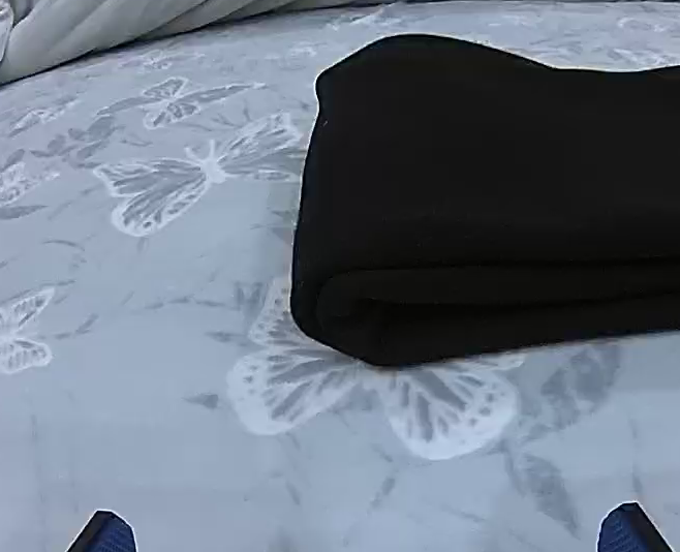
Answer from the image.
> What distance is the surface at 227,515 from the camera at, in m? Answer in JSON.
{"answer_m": 0.170}
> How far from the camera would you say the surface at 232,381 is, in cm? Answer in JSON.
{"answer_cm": 21.8}
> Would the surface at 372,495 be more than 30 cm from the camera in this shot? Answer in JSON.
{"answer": false}
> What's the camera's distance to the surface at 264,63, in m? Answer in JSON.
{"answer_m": 0.598}
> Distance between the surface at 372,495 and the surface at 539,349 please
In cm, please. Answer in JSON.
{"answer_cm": 8.1}
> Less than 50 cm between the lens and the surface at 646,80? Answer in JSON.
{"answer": true}
